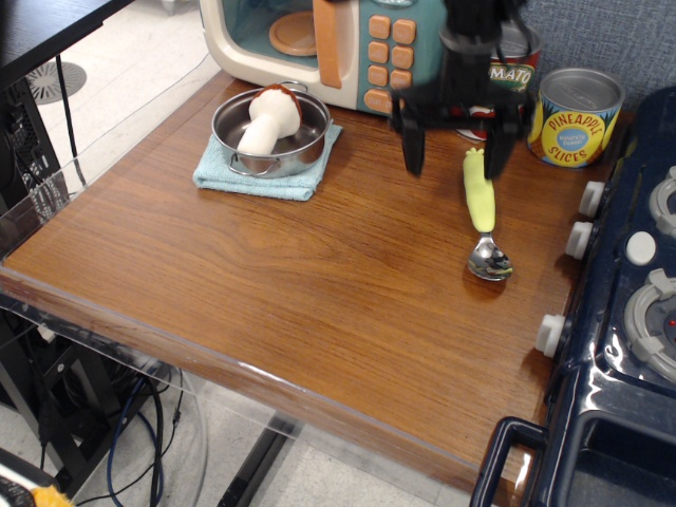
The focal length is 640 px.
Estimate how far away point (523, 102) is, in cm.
43.5
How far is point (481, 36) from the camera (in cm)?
39.6
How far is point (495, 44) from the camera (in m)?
0.401
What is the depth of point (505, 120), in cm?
44.3
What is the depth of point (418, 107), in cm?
45.2
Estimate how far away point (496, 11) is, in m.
0.392
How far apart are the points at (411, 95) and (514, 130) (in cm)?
7.5
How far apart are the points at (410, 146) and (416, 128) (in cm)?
1.6
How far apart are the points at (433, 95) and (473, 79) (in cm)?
3.1
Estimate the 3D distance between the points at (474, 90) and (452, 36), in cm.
4.0
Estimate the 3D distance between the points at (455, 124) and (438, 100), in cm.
2.6
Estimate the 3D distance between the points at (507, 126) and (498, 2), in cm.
8.6
